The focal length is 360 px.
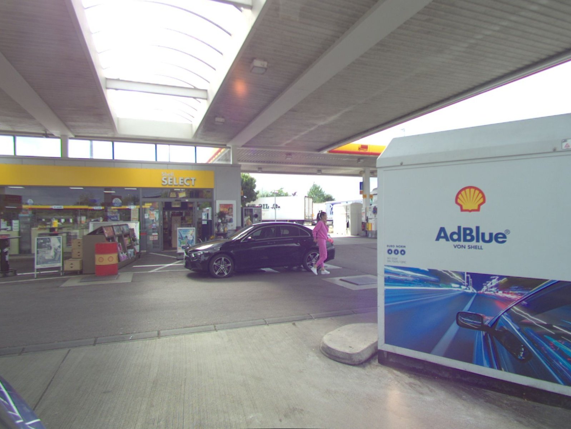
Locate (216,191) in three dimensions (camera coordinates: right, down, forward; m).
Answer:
(-3.29, -1.07, 16.99)

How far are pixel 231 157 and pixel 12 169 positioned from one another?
34.3 feet

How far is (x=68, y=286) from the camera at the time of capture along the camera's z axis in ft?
28.0

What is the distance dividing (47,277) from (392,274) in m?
9.51

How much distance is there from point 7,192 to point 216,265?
1437 centimetres

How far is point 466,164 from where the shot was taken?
125 inches

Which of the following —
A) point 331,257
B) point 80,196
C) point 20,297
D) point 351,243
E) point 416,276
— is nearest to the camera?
point 20,297

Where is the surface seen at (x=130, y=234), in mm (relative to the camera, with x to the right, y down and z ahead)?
(-5795, 737, 13327)

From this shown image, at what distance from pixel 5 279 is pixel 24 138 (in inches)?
285

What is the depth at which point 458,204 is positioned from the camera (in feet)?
10.6

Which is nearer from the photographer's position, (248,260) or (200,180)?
(248,260)

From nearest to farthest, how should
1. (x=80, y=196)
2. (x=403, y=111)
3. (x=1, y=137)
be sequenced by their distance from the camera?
(x=403, y=111)
(x=1, y=137)
(x=80, y=196)

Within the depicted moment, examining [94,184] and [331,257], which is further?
[94,184]

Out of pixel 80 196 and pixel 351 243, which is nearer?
pixel 351 243

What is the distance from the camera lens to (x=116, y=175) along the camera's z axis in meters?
15.4

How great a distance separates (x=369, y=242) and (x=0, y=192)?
19062mm

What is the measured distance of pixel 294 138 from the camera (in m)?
16.3

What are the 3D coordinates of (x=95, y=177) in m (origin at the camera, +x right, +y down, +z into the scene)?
(-8.04, -1.54, 15.11)

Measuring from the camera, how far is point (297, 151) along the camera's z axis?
18906mm

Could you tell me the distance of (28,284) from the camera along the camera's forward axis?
9.04 m

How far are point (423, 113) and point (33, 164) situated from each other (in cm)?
1593

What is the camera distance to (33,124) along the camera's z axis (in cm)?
1318

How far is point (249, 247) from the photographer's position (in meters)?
9.77
